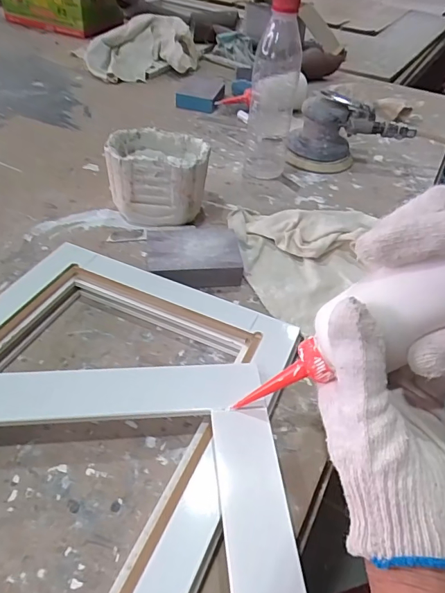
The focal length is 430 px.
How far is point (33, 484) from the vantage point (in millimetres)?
298

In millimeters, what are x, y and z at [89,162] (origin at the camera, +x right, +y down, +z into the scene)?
(-193, -195, 632)

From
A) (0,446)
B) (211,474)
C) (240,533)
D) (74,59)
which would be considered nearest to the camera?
(240,533)

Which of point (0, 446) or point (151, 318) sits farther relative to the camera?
point (151, 318)

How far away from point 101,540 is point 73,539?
0.017 m

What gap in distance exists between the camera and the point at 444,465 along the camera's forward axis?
23.5cm

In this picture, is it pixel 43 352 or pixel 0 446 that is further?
pixel 43 352

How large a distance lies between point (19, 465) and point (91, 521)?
68 millimetres

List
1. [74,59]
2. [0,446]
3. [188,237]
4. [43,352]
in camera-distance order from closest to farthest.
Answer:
[0,446]
[43,352]
[188,237]
[74,59]

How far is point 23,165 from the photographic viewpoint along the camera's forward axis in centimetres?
61.1

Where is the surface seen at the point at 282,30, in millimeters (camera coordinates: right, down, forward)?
(72, -320, 523)

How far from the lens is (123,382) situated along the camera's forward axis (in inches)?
12.55

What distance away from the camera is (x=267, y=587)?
0.766ft

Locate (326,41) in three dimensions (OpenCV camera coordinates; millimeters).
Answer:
(256, -629, 1072)

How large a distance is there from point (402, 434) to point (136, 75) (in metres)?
0.887

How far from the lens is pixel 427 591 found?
0.197 m

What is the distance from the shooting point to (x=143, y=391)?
31.5 centimetres

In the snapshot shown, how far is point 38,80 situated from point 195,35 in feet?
1.314

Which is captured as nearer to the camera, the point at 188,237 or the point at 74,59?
the point at 188,237

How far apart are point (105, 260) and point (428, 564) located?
35.7cm

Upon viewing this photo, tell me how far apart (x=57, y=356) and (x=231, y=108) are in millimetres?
602

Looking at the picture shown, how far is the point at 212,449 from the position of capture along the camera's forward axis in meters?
0.297

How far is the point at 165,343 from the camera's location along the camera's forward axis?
0.397 metres
